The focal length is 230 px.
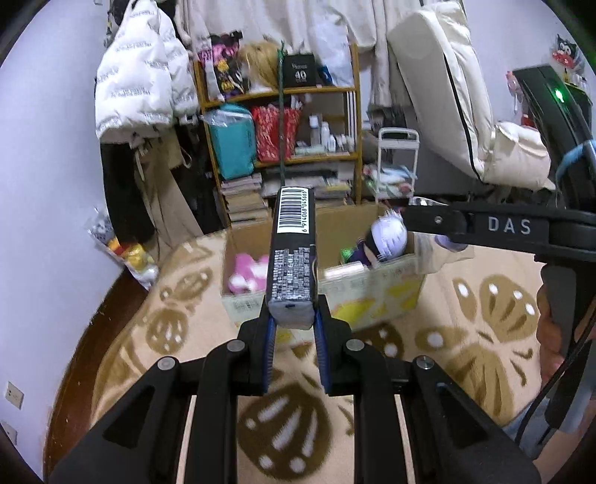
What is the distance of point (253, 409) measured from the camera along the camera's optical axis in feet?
0.694

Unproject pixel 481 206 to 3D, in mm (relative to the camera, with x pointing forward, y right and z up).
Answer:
(79, 87, 17)

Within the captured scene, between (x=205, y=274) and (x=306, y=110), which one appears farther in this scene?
(x=306, y=110)

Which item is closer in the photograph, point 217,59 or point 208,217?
point 217,59

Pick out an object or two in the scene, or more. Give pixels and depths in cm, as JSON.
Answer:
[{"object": "black tissue pack", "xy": [293, 257], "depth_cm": 9.4}, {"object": "open cardboard box", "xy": [376, 287], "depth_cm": 24.1}]

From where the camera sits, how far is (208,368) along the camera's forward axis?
2.45 inches

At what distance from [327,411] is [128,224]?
0.968 meters

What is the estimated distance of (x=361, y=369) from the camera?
64 millimetres

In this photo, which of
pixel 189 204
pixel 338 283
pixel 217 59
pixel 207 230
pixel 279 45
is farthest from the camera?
pixel 207 230

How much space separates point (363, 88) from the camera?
3.328 ft

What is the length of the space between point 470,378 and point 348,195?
1.051 meters

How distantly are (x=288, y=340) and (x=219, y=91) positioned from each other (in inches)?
38.11

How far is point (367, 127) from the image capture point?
1.024 m

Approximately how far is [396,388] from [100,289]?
125.9cm

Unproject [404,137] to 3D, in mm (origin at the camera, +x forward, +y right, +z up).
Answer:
(803, 456, 437)

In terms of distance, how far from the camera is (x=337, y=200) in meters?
1.148

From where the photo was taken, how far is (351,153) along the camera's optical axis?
1.005 m

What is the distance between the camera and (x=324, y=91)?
0.840 m
